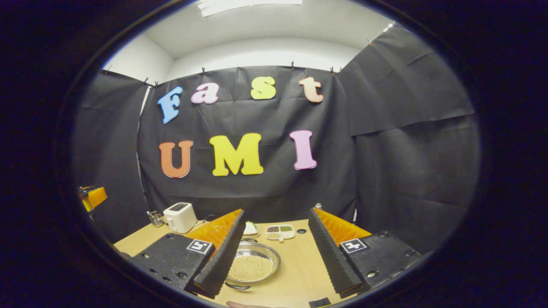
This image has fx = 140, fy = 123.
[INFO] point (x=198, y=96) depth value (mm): 924
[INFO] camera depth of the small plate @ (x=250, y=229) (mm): 659
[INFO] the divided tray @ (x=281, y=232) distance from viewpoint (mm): 658
